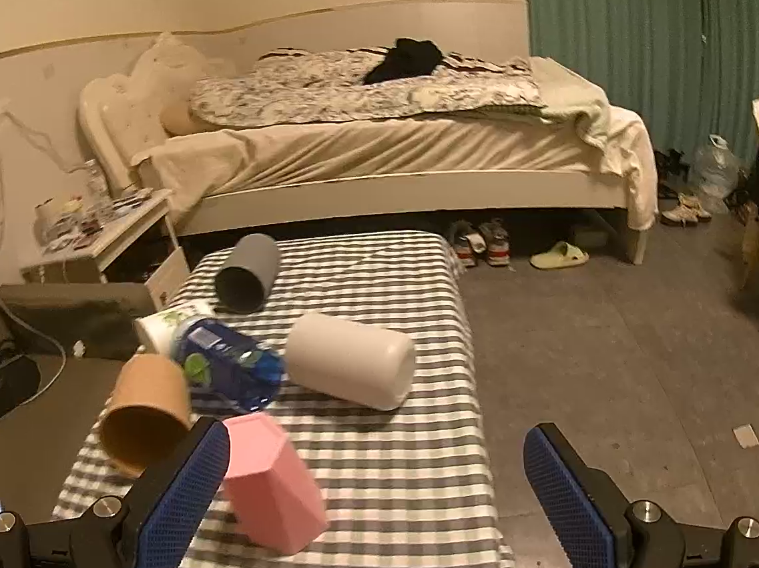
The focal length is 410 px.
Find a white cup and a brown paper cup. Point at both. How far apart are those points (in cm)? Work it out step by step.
White cup: at (362, 363), depth ~ 32.5 cm
Brown paper cup: at (146, 417), depth ~ 34.3 cm
Offset across the image ~ 22.0 cm
Depth offset = 34.3 - 32.5 = 1.8 cm
Total distance = sqrt(offset across the image**2 + depth offset**2) = sqrt(22.0**2 + 1.8**2) = 22.1 cm
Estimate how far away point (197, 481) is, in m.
0.09
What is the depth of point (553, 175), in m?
1.24
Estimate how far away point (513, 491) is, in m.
0.78
